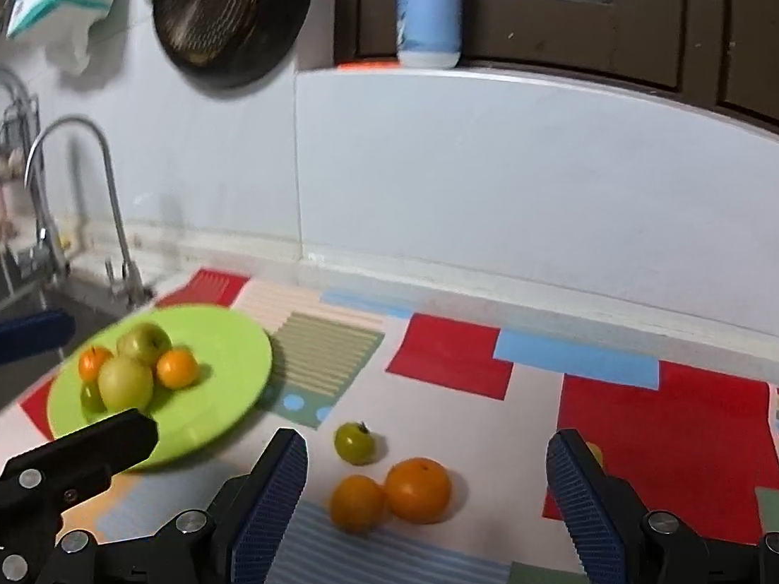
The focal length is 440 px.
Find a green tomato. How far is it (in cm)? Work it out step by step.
Pixel: (354, 441)
Edge pixels: (339, 426), (371, 462)
Span in the image = √((371 − 339)² + (462 − 426)²) = 48 px
True span ≈ 3.3 cm
Distance from the camera = focal length × true span / span in the image = 440 × 3.3 / 48 = 30.2 cm
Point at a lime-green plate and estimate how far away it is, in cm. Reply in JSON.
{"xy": [223, 366], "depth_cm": 35.9}
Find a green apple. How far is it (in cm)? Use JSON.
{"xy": [143, 342], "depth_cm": 32.0}
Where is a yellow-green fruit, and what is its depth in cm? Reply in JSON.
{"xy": [126, 382], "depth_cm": 27.9}
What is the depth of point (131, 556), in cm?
6.2
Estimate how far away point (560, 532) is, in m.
0.244
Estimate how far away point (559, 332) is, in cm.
40.6
